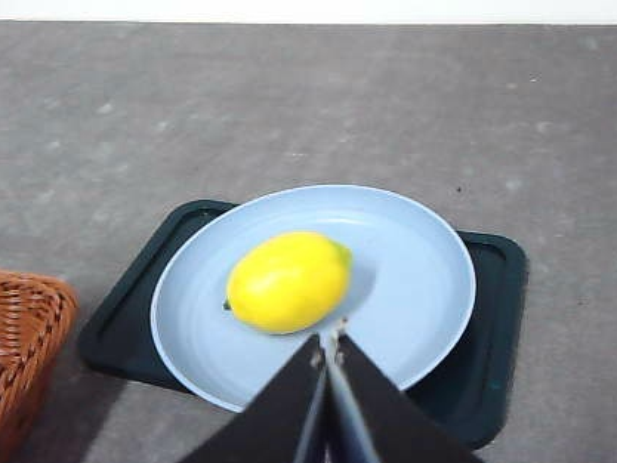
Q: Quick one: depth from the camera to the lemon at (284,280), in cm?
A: I'd estimate 38.1 cm.
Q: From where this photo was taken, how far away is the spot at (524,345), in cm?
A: 39.5 cm, roughly.
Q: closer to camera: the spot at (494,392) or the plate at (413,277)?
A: The spot at (494,392) is closer to the camera.
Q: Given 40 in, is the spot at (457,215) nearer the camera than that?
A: yes
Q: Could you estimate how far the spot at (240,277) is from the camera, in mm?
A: Around 390 mm.
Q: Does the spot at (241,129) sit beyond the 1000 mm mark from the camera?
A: no
